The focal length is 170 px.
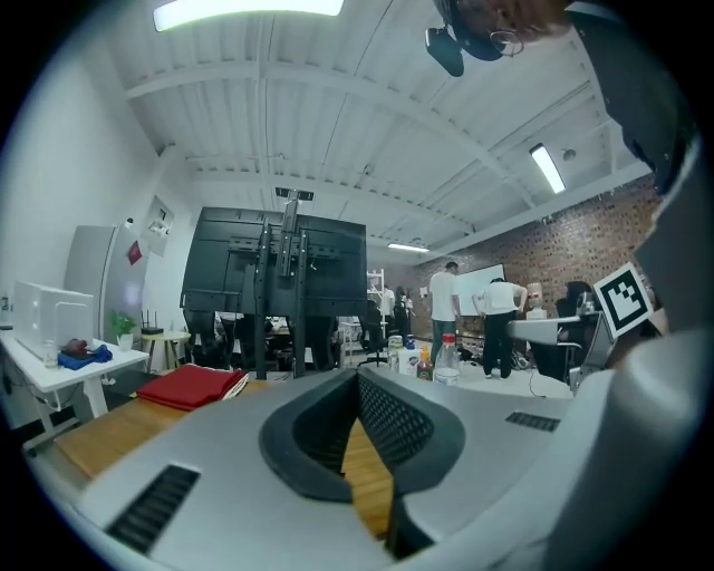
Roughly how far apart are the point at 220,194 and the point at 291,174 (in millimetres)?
1478

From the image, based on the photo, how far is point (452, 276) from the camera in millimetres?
2351

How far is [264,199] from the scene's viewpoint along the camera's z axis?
105.24 inches

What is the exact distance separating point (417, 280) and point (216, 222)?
18.093 feet

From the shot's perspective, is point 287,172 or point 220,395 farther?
point 287,172

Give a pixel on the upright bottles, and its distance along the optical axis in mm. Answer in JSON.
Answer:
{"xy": [443, 360], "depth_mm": 391}

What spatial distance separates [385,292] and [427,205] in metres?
2.272

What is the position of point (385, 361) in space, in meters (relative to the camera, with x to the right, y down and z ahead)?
(0.527, 1.447, 2.855)

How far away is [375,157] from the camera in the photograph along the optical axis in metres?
1.976

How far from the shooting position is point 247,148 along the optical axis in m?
1.606

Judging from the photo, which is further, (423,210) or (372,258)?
(372,258)

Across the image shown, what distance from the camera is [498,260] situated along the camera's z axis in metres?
3.079

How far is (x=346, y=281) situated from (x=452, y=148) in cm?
226.0

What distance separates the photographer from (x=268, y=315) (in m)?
0.915

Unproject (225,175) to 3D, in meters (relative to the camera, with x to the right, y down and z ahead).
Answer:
(-1.921, -1.575, 1.866)

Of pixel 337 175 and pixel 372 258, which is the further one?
pixel 372 258

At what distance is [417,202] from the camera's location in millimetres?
2981

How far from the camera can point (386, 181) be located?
8.008ft
